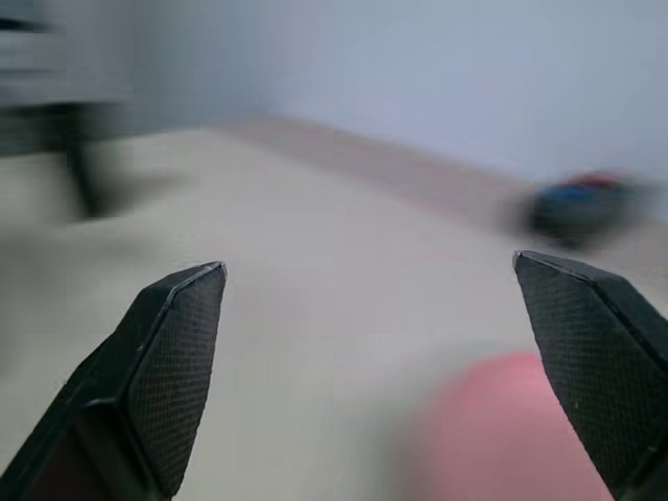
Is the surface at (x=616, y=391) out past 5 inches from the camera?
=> no
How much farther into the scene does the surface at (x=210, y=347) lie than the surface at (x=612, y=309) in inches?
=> about 0.9 inches
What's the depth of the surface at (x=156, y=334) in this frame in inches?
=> about 2.6 inches
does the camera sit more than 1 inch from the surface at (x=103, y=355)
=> yes
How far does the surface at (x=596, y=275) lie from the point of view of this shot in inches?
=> about 3.0 inches
